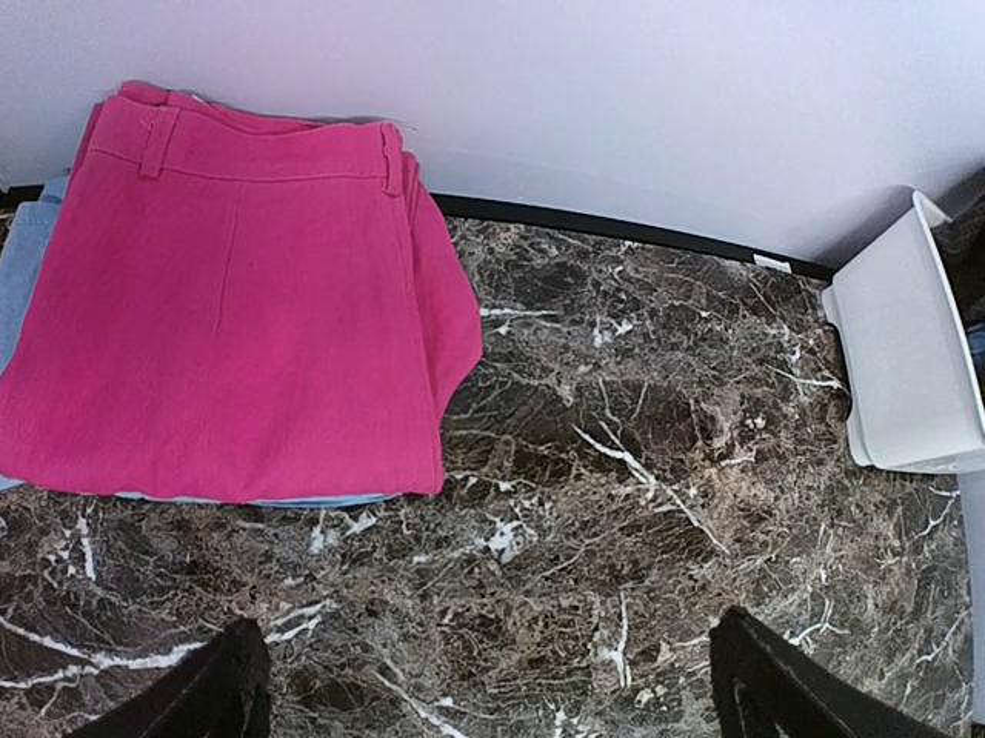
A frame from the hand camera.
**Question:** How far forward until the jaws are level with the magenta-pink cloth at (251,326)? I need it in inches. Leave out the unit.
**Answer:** 7.2

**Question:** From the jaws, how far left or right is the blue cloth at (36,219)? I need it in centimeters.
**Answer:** left by 29.7

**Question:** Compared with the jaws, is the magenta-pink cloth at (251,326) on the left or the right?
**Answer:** left

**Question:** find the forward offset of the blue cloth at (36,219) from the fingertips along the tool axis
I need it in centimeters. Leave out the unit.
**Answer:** 20.8

